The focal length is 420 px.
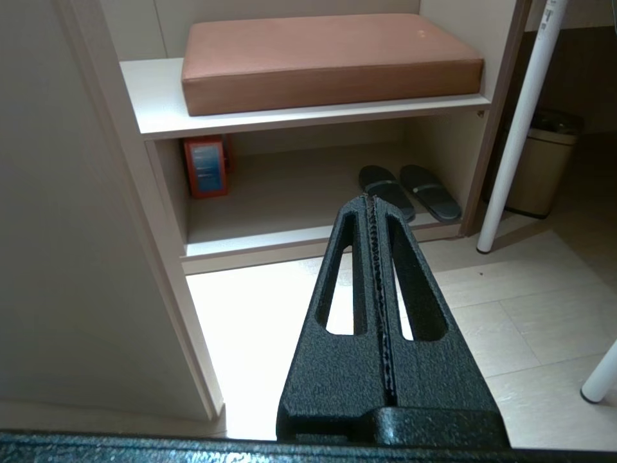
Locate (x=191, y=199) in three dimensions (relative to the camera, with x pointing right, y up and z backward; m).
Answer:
(-0.368, 0.103, -1.326)

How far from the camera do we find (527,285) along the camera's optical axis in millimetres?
1097

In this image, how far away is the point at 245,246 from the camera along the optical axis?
116.3 cm

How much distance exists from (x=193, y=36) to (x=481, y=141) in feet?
2.615

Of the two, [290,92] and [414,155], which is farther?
[414,155]

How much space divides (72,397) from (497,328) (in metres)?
0.952

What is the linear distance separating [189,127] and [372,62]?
43.1cm

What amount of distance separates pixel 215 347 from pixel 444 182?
83.4 centimetres

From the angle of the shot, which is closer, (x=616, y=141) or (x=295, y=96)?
(x=295, y=96)

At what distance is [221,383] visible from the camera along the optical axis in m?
0.916

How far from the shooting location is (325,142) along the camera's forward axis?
5.070ft

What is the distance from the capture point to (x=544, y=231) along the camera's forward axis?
1.252 meters

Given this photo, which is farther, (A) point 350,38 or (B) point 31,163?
(A) point 350,38

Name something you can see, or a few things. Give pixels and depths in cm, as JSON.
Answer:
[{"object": "pale tiled floor", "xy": [526, 308], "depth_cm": 103.8}, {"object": "brown cushion", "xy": [326, 58], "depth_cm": 95.1}]

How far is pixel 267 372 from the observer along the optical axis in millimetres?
931

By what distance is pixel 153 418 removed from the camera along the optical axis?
84.7cm

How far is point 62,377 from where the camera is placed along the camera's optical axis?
31.60 inches

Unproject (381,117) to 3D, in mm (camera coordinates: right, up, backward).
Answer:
(167, 262, -945)
